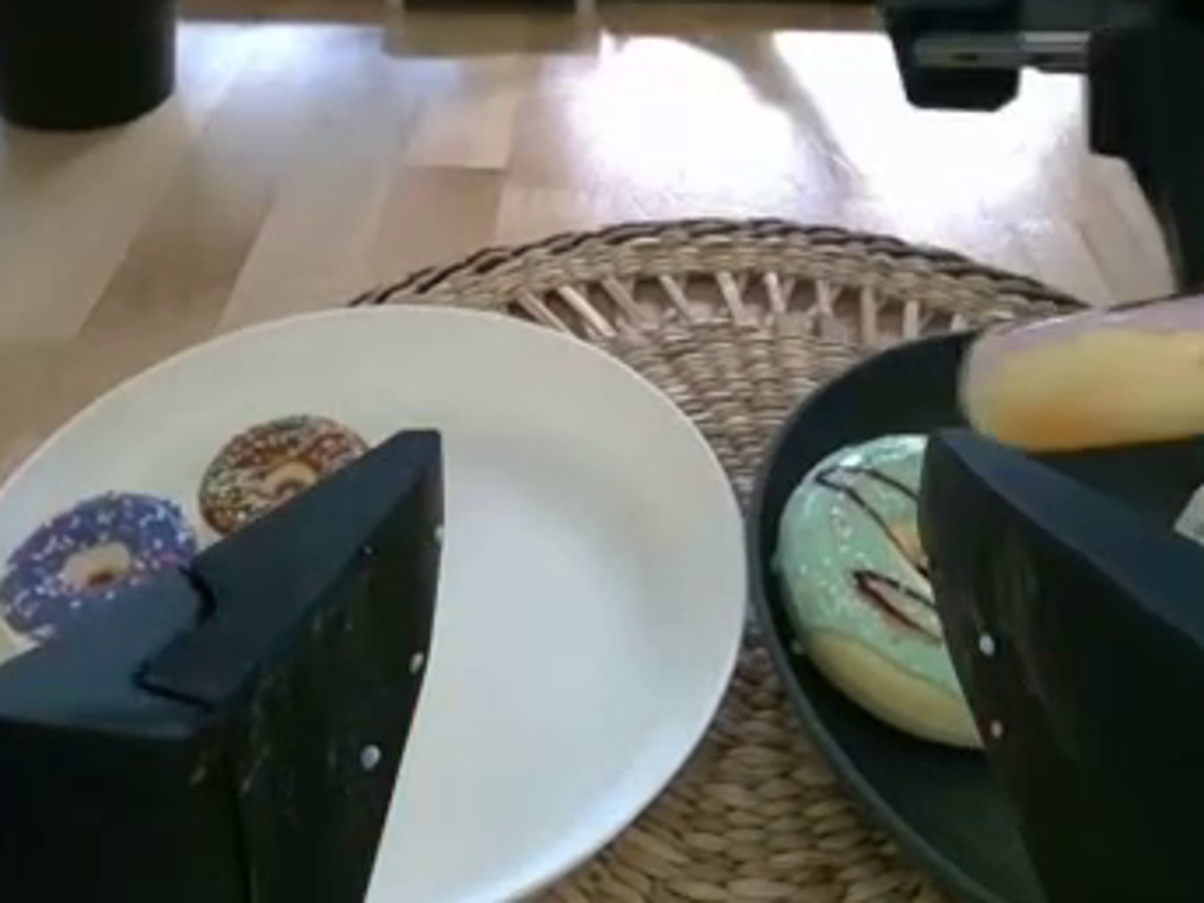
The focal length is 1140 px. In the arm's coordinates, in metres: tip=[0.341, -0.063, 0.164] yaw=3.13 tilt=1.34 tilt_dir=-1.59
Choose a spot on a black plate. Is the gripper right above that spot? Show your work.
Black plate: pixel (922, 785)
Going straight down, the gripper lands: below the image
Offset right in the image ≈ 0.063 m
Offset up in the image ≈ 0.058 m
Image right, in the arm's axes = (cos(yaw), sin(yaw)) = (cos(3.13), sin(3.13)) = (-1.000, 0.012)
Image up, in the arm's axes = (-sin(yaw), cos(yaw)) = (-0.012, -1.000)
Move = offset right · image right + offset up · image up = 0.063 · (-1.000, 0.012) + 0.058 · (-0.012, -1.000) = (-0.064, -0.057) m
Goal = tip + move = (0.341, -0.063) + (-0.064, -0.057) = (0.277, -0.120) m
Length of the move = √((-0.064)² + (-0.057)²) = 0.086 m
Lined up (within 0.02 m)? 0.086 ≥ 0.02, so no
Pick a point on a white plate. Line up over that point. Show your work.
White plate: pixel (589, 579)
Going straight down, the gripper lands: below the image
Offset right in the image ≈ -0.005 m
Offset up in the image ≈ 0.116 m
Image right, in the arm's axes = (cos(yaw), sin(yaw)) = (cos(3.13), sin(3.13)) = (-1.000, 0.012)
Image up, in the arm's axes = (-sin(yaw), cos(yaw)) = (-0.012, -1.000)
Move = offset right · image right + offset up · image up = -0.005 · (-1.000, 0.012) + 0.116 · (-0.012, -1.000) = (0.004, -0.116) m
Goal = tip + move = (0.341, -0.063) + (0.004, -0.116) = (0.345, -0.179) m
Length of the move = √(0.004² + (-0.116)²) = 0.116 m
Lined up already (within 0.02 m)? 0.116 ≥ 0.02, so no
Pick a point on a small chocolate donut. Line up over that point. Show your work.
Small chocolate donut: pixel (285, 453)
Going straight down, the gripper lands: below the image
Offset right in the image ≈ -0.086 m
Offset up in the image ≈ 0.144 m
Image right, in the arm's axes = (cos(yaw), sin(yaw)) = (cos(3.13), sin(3.13)) = (-1.000, 0.012)
Image up, in the arm's axes = (-sin(yaw), cos(yaw)) = (-0.012, -1.000)
Move = offset right · image right + offset up · image up = -0.086 · (-1.000, 0.012) + 0.144 · (-0.012, -1.000) = (0.084, -0.145) m
Goal = tip + move = (0.341, -0.063) + (0.084, -0.145) = (0.425, -0.208) m
Length of the move = √(0.084² + (-0.145)²) = 0.168 m
Lined up already (within 0.02 m)? 0.168 ≥ 0.02, so no
